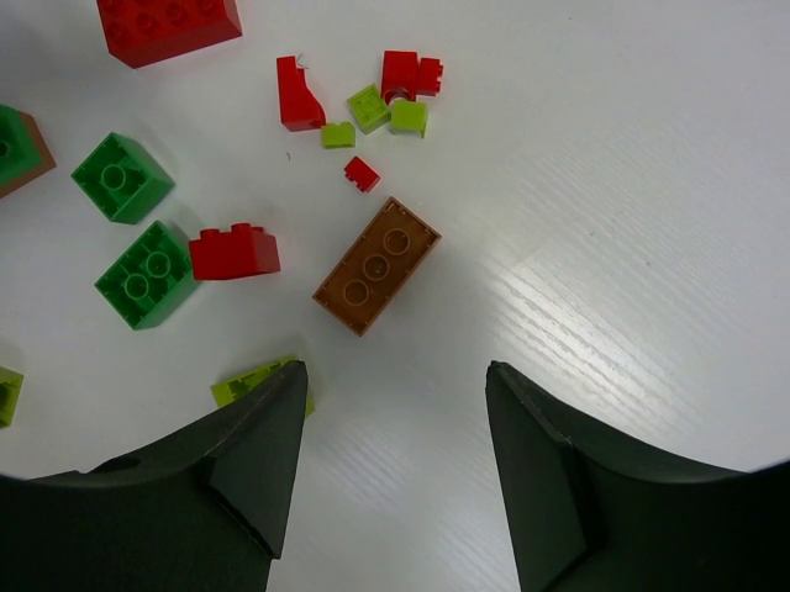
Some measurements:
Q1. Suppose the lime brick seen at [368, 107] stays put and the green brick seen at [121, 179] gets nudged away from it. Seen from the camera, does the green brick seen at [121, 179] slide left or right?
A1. left

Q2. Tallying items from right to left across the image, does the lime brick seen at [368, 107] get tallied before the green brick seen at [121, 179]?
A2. yes

